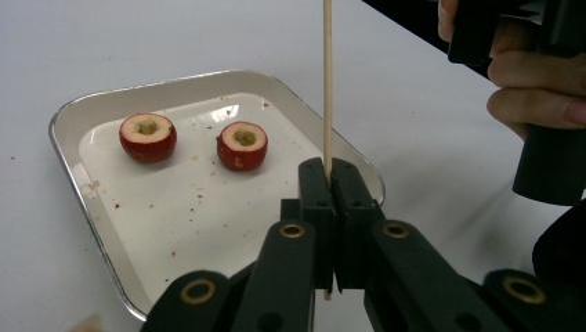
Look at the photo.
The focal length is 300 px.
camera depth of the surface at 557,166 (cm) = 12.3
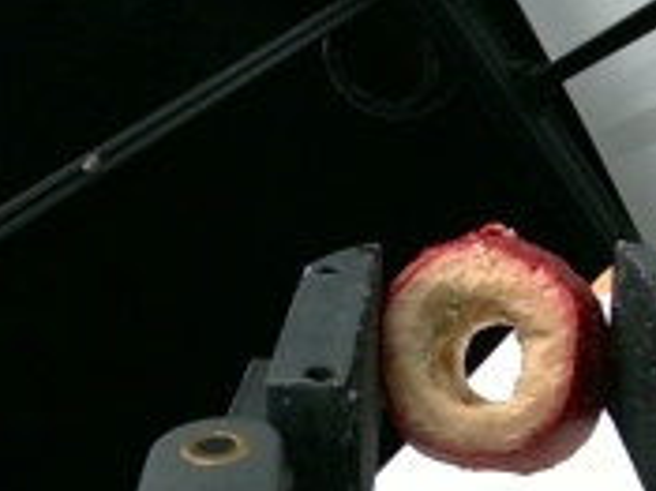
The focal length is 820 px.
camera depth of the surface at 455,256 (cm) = 8.4
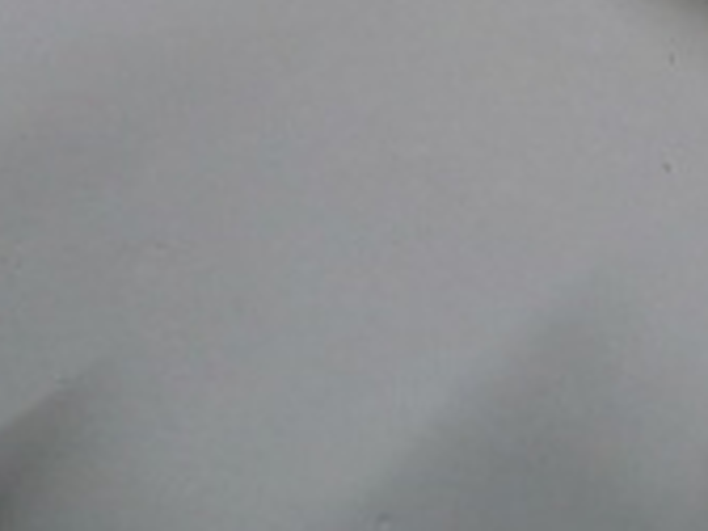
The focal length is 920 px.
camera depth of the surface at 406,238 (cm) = 13.2
